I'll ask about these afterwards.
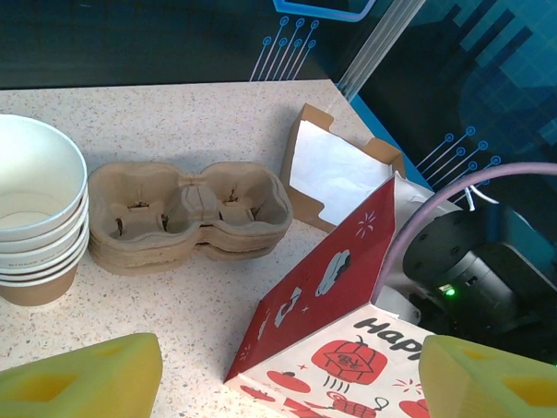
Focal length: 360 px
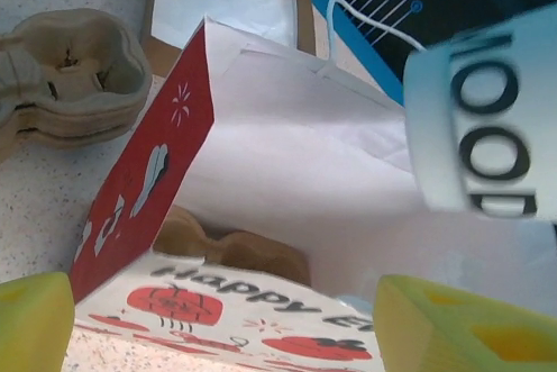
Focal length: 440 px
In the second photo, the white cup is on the right.
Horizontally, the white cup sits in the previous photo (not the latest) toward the left.
